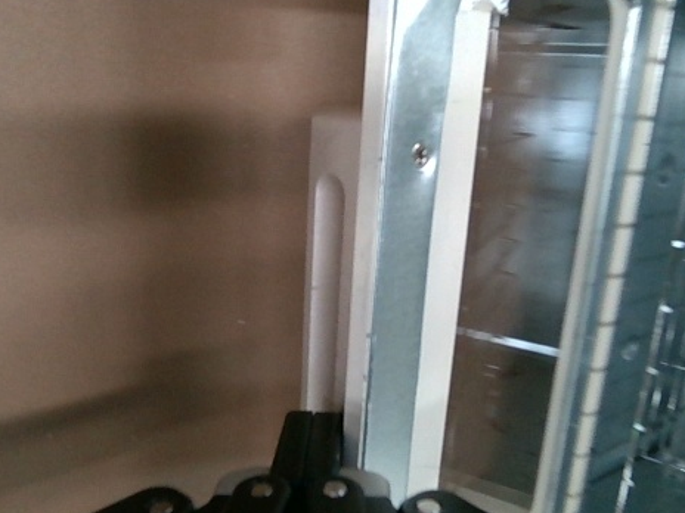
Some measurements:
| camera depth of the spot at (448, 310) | 0.140 m |
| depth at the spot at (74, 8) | 0.157 m |
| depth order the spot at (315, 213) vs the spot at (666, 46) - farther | the spot at (666, 46) |
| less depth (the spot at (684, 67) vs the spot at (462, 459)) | the spot at (684, 67) |
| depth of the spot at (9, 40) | 0.151 m |
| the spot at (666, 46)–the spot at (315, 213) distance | 0.169 m |
